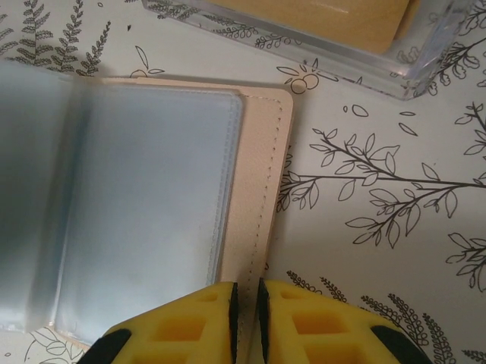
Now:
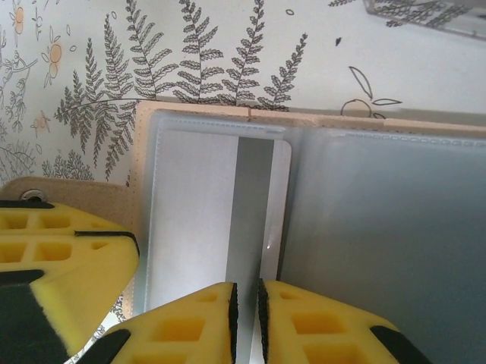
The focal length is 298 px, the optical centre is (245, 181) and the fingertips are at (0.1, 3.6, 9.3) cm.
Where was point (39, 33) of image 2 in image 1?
out of view
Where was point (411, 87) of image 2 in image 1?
[171, 61]
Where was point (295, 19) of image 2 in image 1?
[103, 10]
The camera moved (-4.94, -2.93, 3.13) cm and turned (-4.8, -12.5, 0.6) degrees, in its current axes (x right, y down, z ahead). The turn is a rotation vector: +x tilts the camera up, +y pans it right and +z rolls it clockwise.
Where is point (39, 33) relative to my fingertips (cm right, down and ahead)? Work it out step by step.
Match in image 1: out of view, so can't triangulate
Depth: about 18.6 cm
Right of the camera: about -13.1 cm
Down from the camera: about -9.4 cm
From the fingertips = (right, down, depth) - fingertips = (-13.1, -9.4, 18.6) - (0.1, 3.6, 9.3) = (-13.2, -13.0, 9.3) cm
Would closing now pinch that exact spot? no
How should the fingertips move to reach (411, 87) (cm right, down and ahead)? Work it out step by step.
Match in image 1: (171, 61)
Lens distortion: small
Without the rotation = (171, 61) rotated by (4.8, 12.5, -0.6) degrees = (235, 36)
Parallax in x = 235 - 411 = -176 px
Pixels from centre = 235 - 245 = -10 px
Depth = (focal length * move right - pixels from centre * move ahead) / parallax = (298 * (-4.94) - (-10) * 3.13) / (-176) = (-1472.12 - (-31.3)) / (-176) = -1440.82 / (-176) = 8.2 cm
Right of the camera = (x - centre x) * depth / focal length = (411 - 245) * 8.2 / 298 = 4.6 cm
Down from the camera = (y - centre y) * depth / focal length = (87 - 181) * 8.2 / 298 = -2.6 cm
From the fingertips = (right, down, depth) - fingertips = (4.6, -2.6, 8.2) - (0.1, 3.6, 9.3) = (4.5, -6.2, -1.1) cm
Would closing now pinch that exact spot? no
